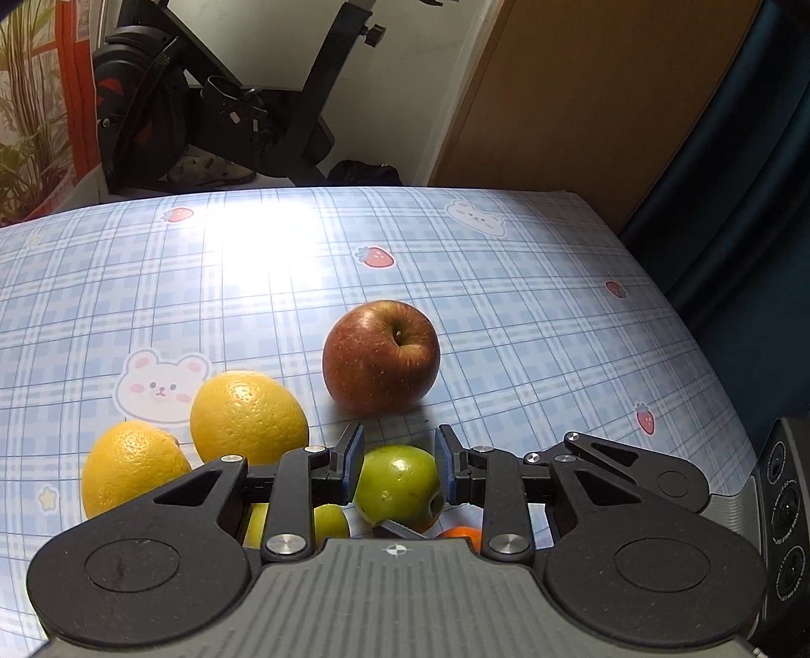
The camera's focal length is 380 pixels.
(1) How much distance separates the camera from the blue checked tablecloth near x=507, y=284?
a. 0.171 m
b. 0.091 m
c. 0.049 m
d. 0.321 m
Solution: d
(2) need width of the red apple
a. 0.038 m
b. 0.062 m
Solution: b
(3) What's the length of the vector from the blue checked tablecloth to the red apple near x=380, y=357?
a. 0.100 m
b. 0.182 m
c. 0.055 m
Solution: b
